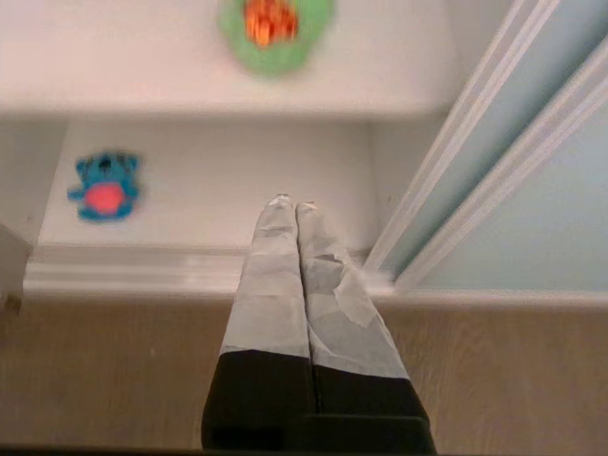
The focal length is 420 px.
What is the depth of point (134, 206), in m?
0.945
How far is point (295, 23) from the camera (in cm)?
49.7
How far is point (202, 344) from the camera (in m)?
0.935
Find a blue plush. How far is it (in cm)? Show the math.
Position in the image: (106, 167)
Edge pixels: (103, 151), (103, 220)
Size in pixels = 220 − 151 = 69 px
Physical size ≈ 16.0 cm
Depth = focal length × physical size / size in pixels = 420 × 16.0 / 69 = 97.4 cm
